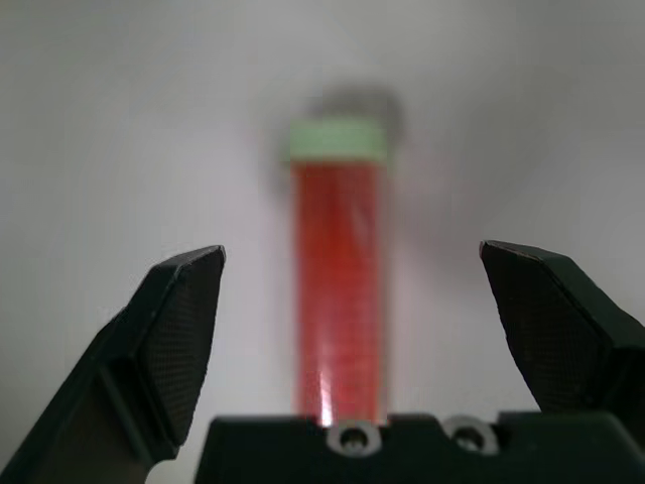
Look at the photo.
Which is more close to camera, point (304, 153) or point (166, 332)?
point (166, 332)
Based on this photo, what's the distance between the tube at (339, 276) and point (143, 355) in inches? A rough figure will do.
3
I need the actual distance from point (236, 120) to point (396, 318), not the on-screen one. Give it in inches. A rough figure will do.
4
Which of point (236, 120) and the tube at (339, 276) is at the greater distance from the camera?
point (236, 120)
Estimate how far from the lens point (396, 318) is. Give it in inches. A rough figure will do.
5
Distance between point (166, 332) and point (335, 79) please
Give it in inches. A rough figure will do.
4
Can you tell me whether point (335, 79) or point (141, 285) is closer to the camera?
point (141, 285)
